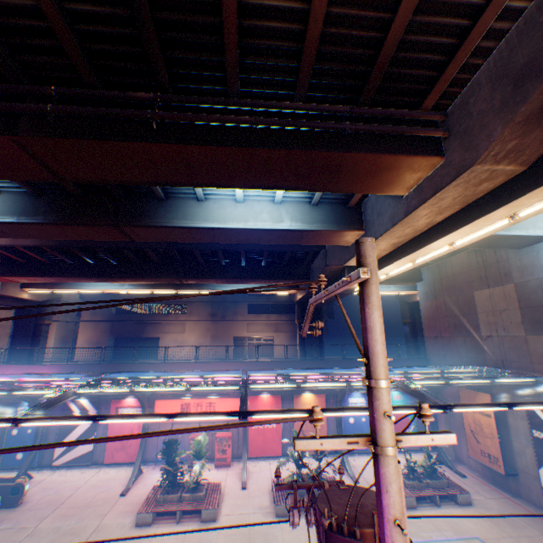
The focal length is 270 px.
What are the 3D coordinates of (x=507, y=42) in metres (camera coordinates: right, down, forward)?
(5.02, -4.86, 5.77)

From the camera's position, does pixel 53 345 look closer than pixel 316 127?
No

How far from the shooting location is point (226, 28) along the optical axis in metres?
5.66

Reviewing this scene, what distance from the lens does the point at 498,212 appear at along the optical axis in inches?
306

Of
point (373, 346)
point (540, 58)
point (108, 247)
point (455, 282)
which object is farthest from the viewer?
point (455, 282)

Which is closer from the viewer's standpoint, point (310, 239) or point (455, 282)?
point (310, 239)

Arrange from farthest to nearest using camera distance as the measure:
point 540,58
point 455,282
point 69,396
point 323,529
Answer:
point 455,282 > point 69,396 > point 540,58 > point 323,529

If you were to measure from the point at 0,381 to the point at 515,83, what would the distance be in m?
23.6

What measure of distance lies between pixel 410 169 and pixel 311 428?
20432 millimetres

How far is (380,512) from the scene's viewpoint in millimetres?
2270

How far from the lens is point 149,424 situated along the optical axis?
815 inches

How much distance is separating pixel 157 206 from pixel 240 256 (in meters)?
10.7

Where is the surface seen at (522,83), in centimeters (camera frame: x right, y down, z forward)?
(504, -377, 545)

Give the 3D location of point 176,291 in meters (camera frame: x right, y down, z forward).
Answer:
(-10.07, 2.12, 28.91)

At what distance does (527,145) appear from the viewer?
6207mm

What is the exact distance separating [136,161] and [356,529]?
8.88m

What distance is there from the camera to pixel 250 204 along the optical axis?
12.7 meters

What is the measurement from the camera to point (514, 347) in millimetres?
16016

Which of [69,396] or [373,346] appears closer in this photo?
[373,346]

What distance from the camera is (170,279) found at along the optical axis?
23078mm

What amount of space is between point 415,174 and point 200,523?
18290mm

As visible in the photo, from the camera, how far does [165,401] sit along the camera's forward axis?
2089 centimetres

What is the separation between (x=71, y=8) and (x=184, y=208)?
7316mm
